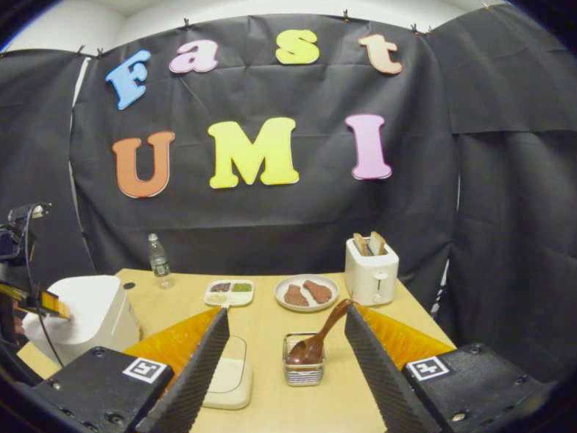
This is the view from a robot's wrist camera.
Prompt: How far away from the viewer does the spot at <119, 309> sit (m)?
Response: Estimated at 0.389m.

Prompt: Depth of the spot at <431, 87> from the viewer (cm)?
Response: Approximately 85.3cm.

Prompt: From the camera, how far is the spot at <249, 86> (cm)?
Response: Its depth is about 87.3cm.

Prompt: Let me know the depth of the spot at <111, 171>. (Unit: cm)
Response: The depth is 83.1cm.

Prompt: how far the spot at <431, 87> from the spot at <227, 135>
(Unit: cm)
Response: roughly 104.4cm

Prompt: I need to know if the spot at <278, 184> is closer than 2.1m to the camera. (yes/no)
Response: Yes

